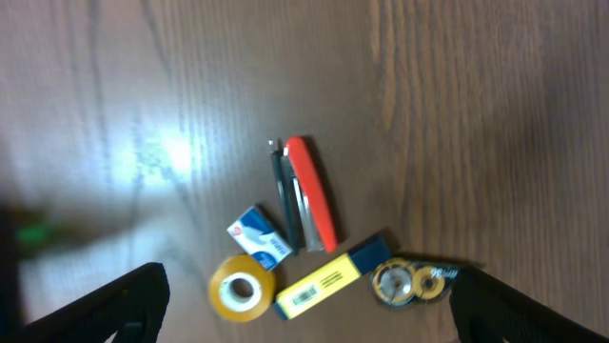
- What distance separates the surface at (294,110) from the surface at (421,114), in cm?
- 11.1 cm.
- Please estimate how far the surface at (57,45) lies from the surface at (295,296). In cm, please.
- 31.0 cm.
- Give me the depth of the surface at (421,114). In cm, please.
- 27.0 cm.
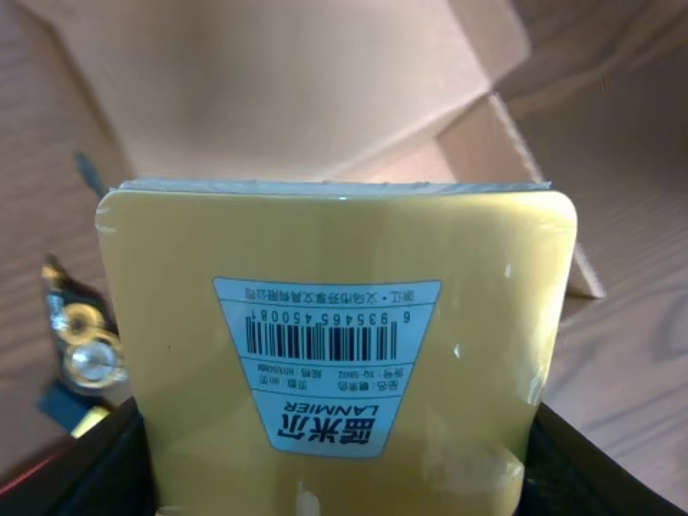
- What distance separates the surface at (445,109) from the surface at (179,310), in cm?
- 21.6 cm.
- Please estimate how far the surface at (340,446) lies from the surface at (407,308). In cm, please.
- 2.4 cm.
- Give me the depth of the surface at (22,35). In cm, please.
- 32.1 cm.
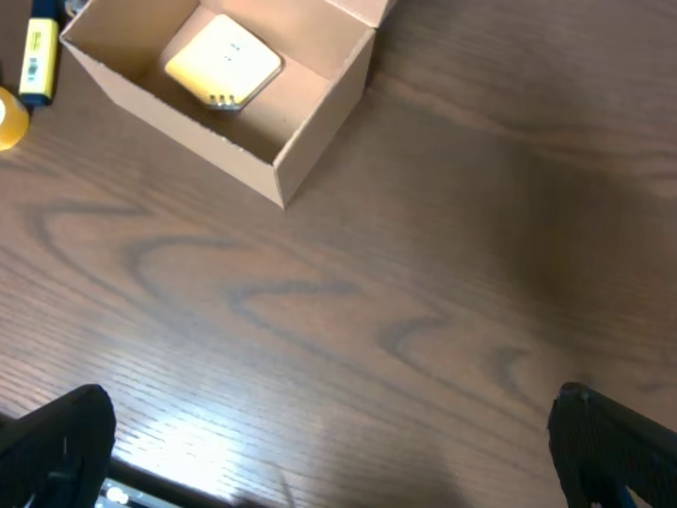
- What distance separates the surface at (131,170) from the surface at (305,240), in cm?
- 17.1 cm.
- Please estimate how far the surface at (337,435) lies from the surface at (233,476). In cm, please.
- 9.1 cm.
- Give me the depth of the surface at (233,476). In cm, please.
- 36.9 cm.
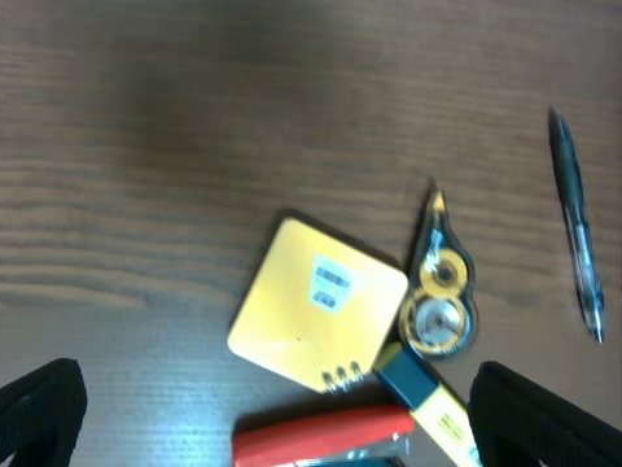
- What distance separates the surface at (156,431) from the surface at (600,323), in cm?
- 27.9 cm.
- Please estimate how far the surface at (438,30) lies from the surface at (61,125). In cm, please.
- 22.9 cm.
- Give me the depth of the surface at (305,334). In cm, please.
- 23.4 cm.
